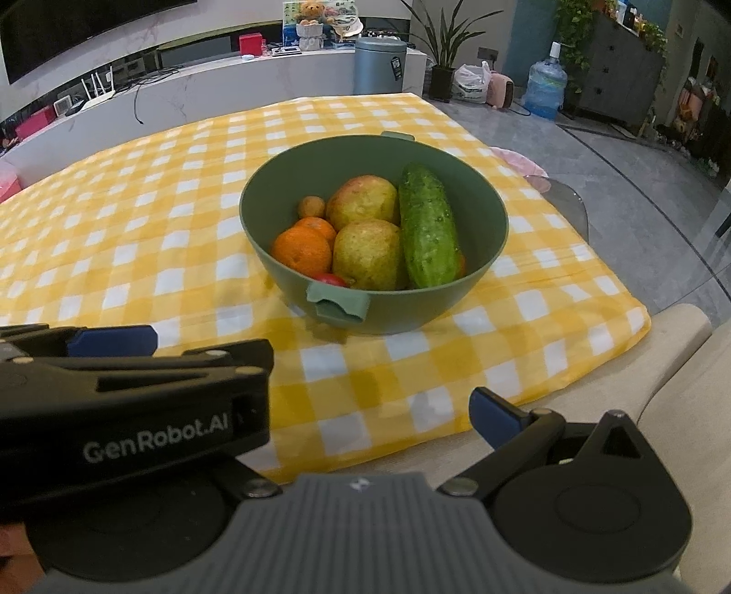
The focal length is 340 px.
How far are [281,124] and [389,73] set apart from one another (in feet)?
3.875

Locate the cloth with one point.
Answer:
[137,238]

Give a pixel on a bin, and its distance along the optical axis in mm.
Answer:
(380,64), 1292 mm

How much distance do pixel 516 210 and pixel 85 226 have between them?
1.808 ft

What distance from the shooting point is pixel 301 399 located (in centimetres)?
22.4

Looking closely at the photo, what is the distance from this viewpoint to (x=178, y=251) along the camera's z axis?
30.5 centimetres

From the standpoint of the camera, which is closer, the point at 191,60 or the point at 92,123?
the point at 92,123

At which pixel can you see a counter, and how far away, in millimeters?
[206, 87], 1296 millimeters

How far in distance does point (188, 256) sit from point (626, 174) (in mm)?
2260

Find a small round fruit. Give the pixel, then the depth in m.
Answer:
(312, 206), 0.291 m

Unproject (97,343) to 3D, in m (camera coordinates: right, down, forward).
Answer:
(-0.125, 0.017, 0.127)

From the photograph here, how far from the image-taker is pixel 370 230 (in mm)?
234

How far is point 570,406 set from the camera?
0.248 meters

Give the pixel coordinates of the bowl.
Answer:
(484, 256)

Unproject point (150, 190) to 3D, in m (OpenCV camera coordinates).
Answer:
(-0.280, -0.157, 0.378)

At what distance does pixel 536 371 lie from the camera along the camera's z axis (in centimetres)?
24.9

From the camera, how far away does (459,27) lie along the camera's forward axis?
55.13 inches

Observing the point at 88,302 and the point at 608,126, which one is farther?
the point at 608,126

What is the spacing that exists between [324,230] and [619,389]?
0.313 m

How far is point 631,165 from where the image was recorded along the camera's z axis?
1.617m

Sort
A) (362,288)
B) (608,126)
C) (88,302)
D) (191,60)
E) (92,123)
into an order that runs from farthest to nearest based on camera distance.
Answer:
(608,126) > (191,60) > (92,123) > (88,302) > (362,288)

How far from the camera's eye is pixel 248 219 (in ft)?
0.738

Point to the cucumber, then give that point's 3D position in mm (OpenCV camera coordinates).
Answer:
(427,226), at (43, -52, 211)
